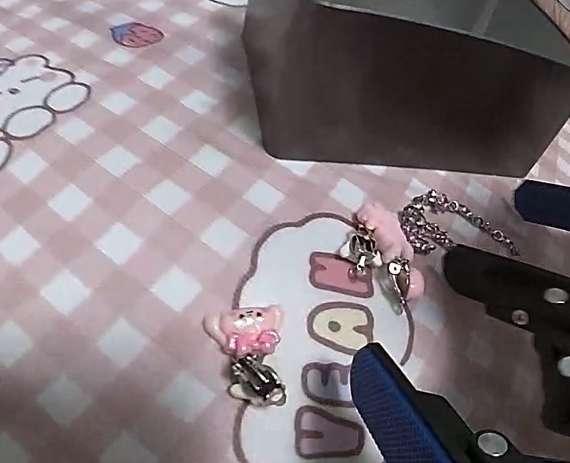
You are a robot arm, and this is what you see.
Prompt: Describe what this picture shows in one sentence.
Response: Small pink charms with silver metal clasps and a chain lie on a pink and white checked cloth in front of a dark open box, with the gripper's fingers reaching in from the right and bottom.

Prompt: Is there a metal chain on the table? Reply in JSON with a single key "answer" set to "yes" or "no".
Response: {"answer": "yes"}

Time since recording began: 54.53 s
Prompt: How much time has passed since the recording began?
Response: 54.53 seconds

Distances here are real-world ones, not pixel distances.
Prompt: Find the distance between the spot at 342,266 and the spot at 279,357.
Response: Best guess: 4cm.

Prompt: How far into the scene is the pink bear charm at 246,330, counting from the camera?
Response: It's roughly 13cm from the lens.

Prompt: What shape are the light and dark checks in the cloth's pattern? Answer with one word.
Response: Square

